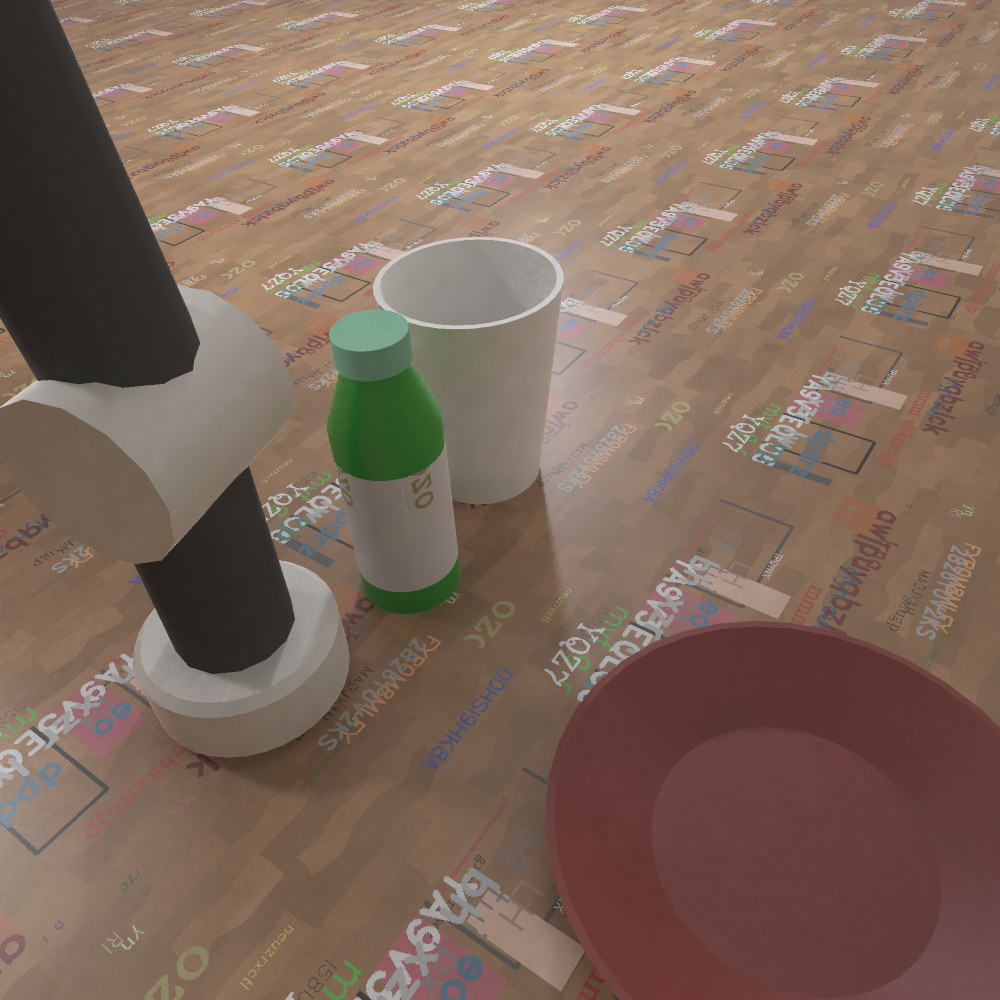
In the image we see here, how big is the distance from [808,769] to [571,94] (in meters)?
0.81

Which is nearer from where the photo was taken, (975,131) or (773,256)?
(773,256)

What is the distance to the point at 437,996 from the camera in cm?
27.8

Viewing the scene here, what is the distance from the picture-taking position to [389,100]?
94.7 cm

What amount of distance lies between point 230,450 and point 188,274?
1.466 ft

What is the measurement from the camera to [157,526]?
0.26 meters

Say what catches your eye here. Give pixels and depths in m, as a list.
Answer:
- plate [779,823]: 0.311 m
- cup [485,359]: 0.380 m

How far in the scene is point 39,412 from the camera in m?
0.24

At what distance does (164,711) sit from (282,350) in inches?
11.90

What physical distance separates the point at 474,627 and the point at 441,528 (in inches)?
1.94

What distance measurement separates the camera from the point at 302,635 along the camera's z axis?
346 mm

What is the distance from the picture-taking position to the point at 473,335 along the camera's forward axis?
36.9 centimetres

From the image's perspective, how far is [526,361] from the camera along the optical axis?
391 millimetres

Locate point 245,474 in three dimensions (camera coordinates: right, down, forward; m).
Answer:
(-0.087, -0.009, 0.298)

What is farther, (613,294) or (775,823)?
(613,294)

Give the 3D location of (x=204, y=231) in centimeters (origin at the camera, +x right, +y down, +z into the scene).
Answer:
(-24.5, -22.2, 71.8)

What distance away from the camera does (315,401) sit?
528 mm

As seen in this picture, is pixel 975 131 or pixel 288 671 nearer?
pixel 288 671
